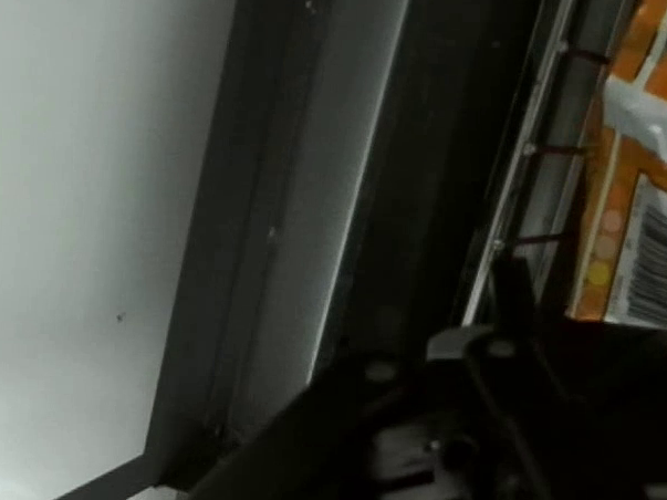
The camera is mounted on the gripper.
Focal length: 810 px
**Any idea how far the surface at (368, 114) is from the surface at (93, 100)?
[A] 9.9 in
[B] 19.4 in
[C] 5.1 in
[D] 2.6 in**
D

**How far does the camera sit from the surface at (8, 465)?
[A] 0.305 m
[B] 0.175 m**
B

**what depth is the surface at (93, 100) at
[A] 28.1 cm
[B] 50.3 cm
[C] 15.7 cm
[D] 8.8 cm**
C

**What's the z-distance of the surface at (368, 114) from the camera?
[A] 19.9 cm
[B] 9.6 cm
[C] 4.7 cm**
A

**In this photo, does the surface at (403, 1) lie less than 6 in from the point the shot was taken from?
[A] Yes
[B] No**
B

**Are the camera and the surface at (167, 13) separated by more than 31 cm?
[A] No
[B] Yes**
A

